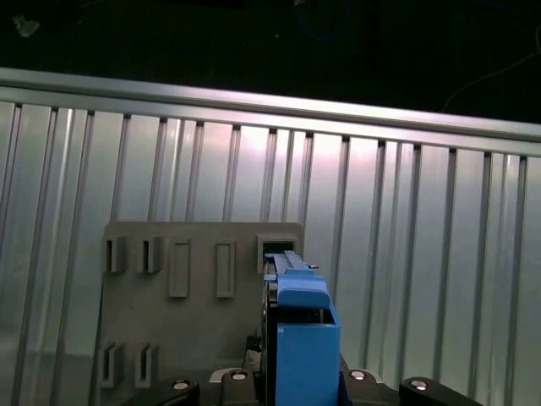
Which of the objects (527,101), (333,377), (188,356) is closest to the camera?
(333,377)

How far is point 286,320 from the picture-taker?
11.1 cm

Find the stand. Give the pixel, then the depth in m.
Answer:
[185,320], 0.343 m

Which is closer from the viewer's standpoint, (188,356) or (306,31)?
(188,356)

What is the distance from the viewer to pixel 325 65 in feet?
3.651

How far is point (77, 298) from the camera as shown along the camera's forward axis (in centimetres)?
34.8

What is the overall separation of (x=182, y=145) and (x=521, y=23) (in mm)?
1427

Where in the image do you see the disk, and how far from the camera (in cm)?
(301, 338), 10.5 cm

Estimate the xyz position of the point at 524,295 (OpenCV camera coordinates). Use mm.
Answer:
(275, 96, 359)

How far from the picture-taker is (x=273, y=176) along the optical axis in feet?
1.182

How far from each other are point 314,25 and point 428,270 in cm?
103.2

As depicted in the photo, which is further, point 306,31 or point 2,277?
point 306,31

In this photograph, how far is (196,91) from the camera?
360 millimetres

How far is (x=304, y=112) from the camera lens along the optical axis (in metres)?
0.363

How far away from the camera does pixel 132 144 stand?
1.173 ft

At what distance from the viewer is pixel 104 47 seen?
3.549ft

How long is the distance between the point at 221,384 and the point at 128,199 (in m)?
0.290

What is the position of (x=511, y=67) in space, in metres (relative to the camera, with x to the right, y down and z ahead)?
(0.840, -0.488, 1.153)

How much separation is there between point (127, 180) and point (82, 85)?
114mm
